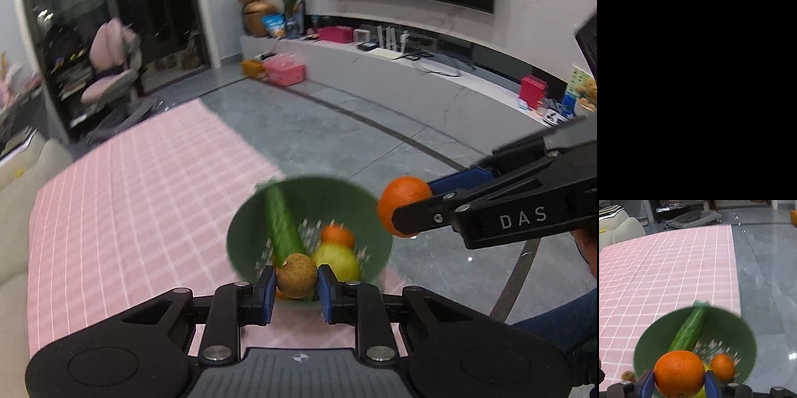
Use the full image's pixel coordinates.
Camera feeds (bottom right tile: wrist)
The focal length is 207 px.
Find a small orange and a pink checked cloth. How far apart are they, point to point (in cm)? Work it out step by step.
Small orange: at (723, 366), depth: about 32.5 cm
Pink checked cloth: at (642, 278), depth: about 67.0 cm
Gap across the image: about 30.0 cm
Depth gap = 67.0 - 32.5 = 34.5 cm
Distance = sqrt(gap across the image^2 + depth gap^2) = sqrt(30.0^2 + 34.5^2) = 45.7 cm
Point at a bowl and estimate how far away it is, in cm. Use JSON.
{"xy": [655, 341], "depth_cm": 38.0}
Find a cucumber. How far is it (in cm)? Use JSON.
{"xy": [688, 330], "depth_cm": 33.9}
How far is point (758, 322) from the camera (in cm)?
97.2
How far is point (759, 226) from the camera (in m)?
1.863
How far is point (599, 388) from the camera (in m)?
0.391
